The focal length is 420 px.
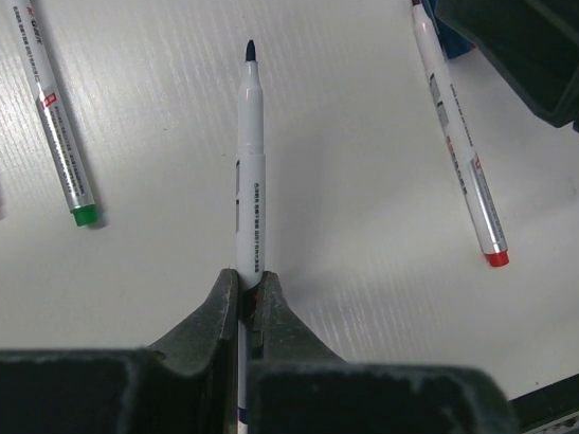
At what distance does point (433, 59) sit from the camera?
200mm

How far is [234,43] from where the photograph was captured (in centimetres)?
18.6

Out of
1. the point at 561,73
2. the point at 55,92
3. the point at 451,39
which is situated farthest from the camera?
the point at 451,39

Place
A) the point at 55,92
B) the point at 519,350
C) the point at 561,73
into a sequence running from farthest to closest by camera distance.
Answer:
the point at 519,350, the point at 55,92, the point at 561,73

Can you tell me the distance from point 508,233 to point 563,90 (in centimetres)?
9.6

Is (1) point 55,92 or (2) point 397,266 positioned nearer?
(1) point 55,92

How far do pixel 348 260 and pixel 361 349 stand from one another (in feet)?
0.15

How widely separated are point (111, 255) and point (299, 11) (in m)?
0.14

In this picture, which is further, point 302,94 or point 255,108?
point 302,94

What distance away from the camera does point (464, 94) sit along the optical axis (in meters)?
0.20

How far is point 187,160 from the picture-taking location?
184mm

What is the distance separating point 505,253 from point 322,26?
0.456ft

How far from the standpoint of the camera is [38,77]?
0.542 ft

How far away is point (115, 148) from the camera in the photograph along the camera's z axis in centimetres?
17.9

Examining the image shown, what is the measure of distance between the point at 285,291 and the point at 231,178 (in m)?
0.06

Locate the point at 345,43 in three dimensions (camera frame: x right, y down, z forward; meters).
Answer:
(0.025, -0.079, 0.193)

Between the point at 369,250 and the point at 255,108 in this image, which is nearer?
the point at 255,108

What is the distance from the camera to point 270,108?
189mm

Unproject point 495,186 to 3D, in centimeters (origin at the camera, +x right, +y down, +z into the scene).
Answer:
(10.2, -1.5, 20.9)

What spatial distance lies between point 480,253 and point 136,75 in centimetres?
18.3

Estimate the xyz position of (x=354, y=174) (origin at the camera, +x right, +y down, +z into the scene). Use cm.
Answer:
(3.0, -2.0, 19.6)

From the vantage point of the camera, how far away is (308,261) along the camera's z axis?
0.640ft

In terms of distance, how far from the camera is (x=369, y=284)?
7.88 inches
